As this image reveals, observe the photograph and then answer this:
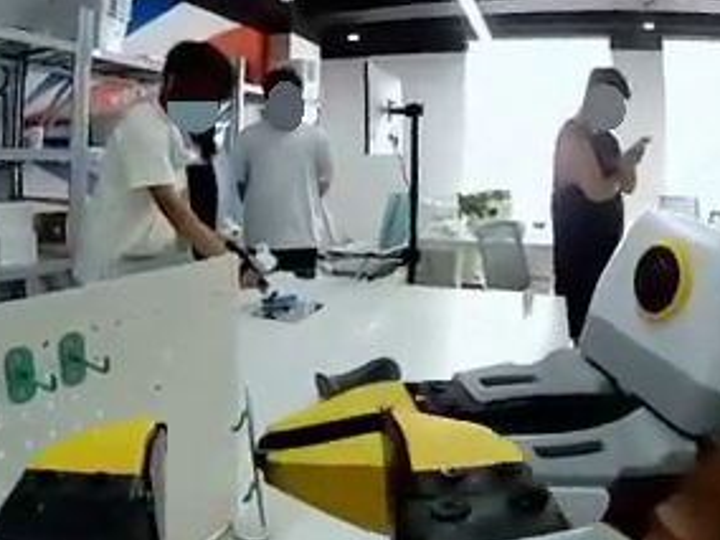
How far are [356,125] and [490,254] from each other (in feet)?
10.897

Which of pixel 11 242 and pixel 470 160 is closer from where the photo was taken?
pixel 11 242

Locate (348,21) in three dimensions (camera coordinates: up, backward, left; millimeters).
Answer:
(2561, -5161, 63)

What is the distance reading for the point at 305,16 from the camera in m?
5.080

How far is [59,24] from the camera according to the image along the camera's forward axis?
241.1 cm

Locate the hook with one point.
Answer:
(247, 419)

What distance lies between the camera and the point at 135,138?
1.632 metres

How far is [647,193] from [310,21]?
406.5cm

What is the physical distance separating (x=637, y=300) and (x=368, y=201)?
5776mm

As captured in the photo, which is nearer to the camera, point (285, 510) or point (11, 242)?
point (285, 510)

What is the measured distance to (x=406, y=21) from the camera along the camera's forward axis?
5.746 m

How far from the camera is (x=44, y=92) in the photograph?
104.25 inches

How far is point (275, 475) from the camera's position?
0.460 feet

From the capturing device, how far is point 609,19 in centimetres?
488.9

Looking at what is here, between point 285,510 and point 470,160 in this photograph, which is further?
point 470,160

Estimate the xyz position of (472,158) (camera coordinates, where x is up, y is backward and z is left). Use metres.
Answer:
(1.199, -5.822, -1.280)

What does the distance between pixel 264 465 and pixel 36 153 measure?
252.0 centimetres

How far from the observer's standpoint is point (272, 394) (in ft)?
3.573

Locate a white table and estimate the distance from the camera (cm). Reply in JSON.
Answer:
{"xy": [427, 323], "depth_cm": 164.0}
